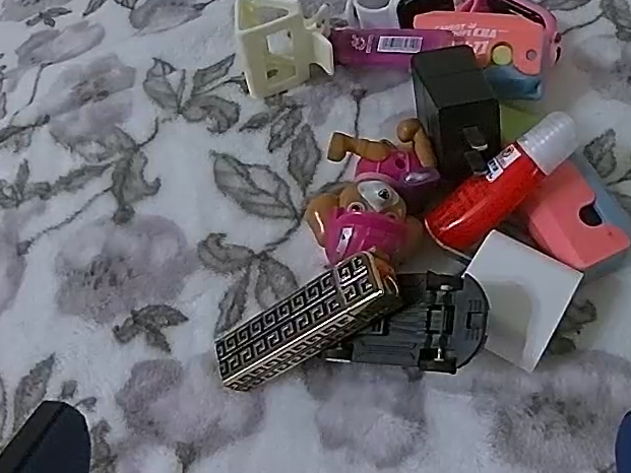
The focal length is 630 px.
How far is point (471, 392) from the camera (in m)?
0.240
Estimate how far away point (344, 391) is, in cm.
24.8
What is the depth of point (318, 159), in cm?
30.7
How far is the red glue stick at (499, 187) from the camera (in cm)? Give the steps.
True span ≈ 7.6 cm
Opposite edges: (438, 242), (573, 122)
Span in the image = √((573 − 438)² + (242 − 122)²) = 181 px
Depth = focal length × true span / span in the image = 630 × 7.6 / 181 = 26.5 cm
